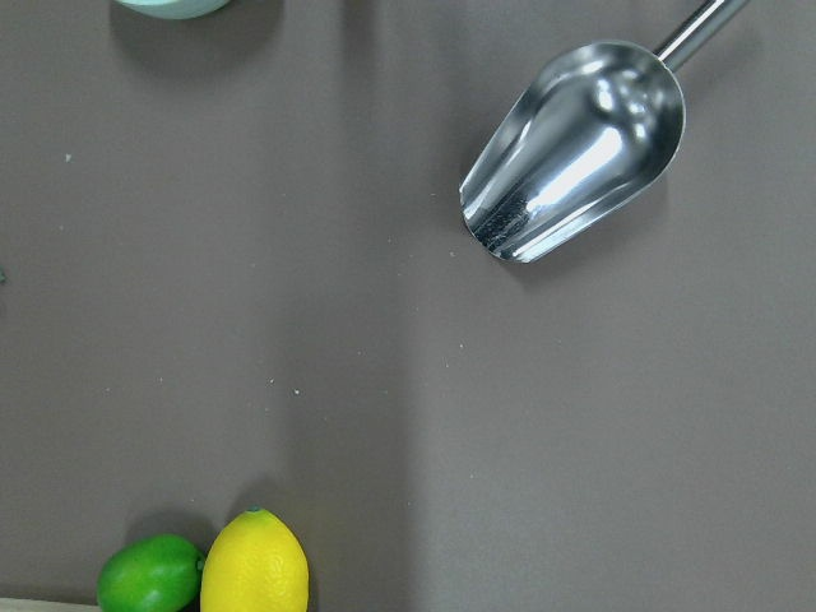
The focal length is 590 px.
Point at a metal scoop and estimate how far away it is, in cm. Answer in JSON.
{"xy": [593, 130], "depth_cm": 36.9}
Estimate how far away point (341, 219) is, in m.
0.41
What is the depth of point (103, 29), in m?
0.44
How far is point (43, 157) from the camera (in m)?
0.44
